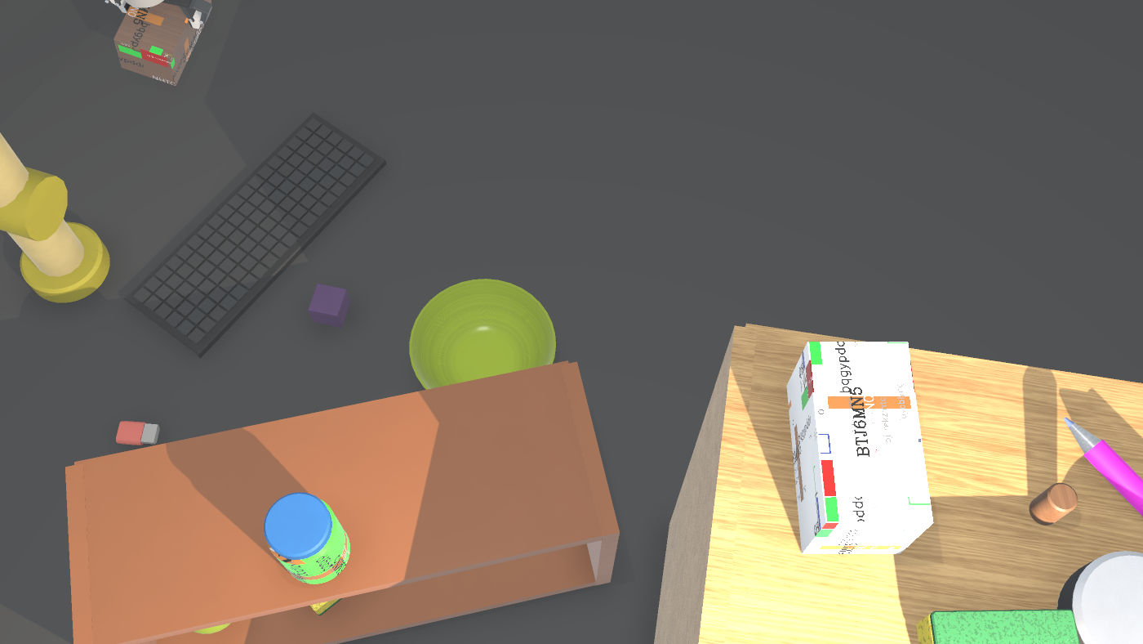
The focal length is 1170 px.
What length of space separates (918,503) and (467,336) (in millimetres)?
822

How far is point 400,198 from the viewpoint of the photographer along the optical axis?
156.4 cm

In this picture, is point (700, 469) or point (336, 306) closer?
point (700, 469)

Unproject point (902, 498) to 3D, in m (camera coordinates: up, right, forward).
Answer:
(-0.112, 0.209, 0.738)

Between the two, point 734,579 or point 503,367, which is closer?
point 734,579

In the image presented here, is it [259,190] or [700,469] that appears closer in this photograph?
[700,469]

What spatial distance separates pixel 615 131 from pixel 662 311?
0.282m

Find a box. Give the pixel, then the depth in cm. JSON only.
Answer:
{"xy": [857, 449], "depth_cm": 75.1}

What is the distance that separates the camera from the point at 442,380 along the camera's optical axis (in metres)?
1.438

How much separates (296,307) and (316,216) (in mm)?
126

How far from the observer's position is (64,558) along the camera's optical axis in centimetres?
135.3

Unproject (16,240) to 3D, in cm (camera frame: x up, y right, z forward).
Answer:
(9.7, -66.1, 139.3)

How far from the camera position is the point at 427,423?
1196 millimetres

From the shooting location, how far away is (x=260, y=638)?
4.266ft

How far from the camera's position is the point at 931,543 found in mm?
808

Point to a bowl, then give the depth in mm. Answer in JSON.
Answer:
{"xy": [480, 333], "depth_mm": 1476}

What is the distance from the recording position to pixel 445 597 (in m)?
1.322

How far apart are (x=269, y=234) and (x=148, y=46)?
0.938 feet

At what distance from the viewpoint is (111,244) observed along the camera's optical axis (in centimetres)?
152.9
